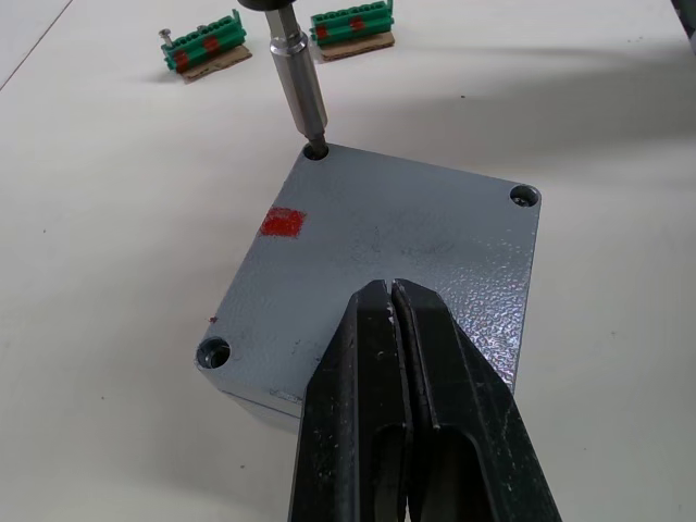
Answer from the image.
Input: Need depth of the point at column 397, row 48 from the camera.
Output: 25.1 centimeters
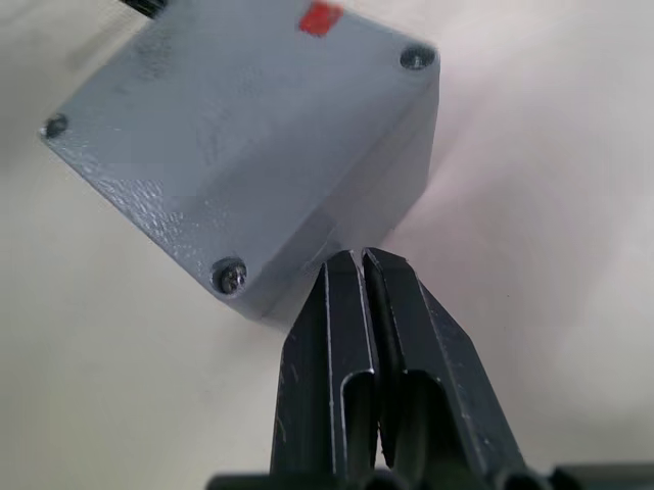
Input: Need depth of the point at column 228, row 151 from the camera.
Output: 9.0 centimeters
